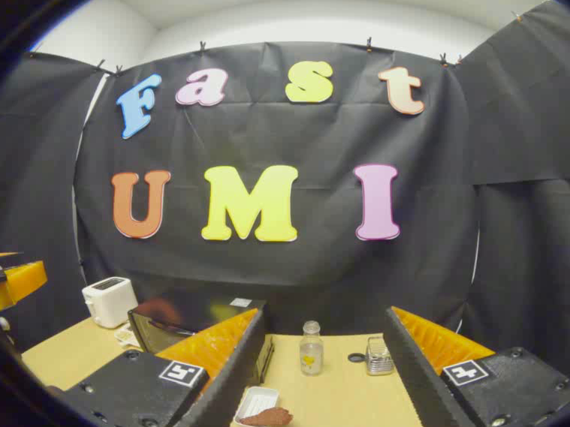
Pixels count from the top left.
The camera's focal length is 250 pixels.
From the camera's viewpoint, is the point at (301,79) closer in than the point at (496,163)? nope
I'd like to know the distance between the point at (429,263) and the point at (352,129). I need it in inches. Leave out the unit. 24
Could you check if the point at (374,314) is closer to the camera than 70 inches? yep
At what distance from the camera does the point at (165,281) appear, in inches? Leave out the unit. 32
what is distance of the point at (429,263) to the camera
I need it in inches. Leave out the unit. 29
